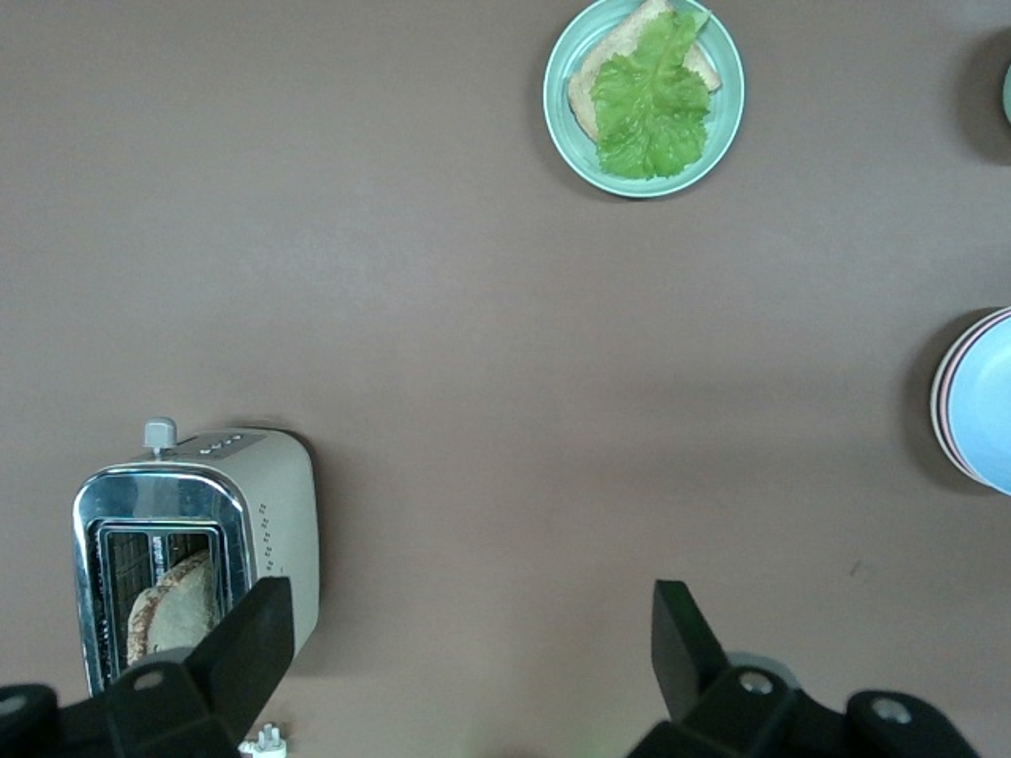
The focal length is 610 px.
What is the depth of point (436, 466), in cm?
67.2
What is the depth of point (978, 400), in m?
0.622
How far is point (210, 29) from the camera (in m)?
0.622
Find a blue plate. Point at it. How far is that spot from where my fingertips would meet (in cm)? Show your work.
Where the fingertips would meet: pixel (472, 617), depth ≈ 16.4 cm
Blue plate: pixel (981, 386), depth ≈ 62.1 cm
Ahead = object depth - fingertip depth = 62.1 - 16.4 = 45.7 cm
Right of the fingertips ≈ 49.3 cm
Down from the fingertips ≈ -6.2 cm
Total distance = sqrt(ahead^2 + right^2 + down^2) = sqrt(45.7^2 + 49.3^2 + (-6.2)^2) = 67.5 cm
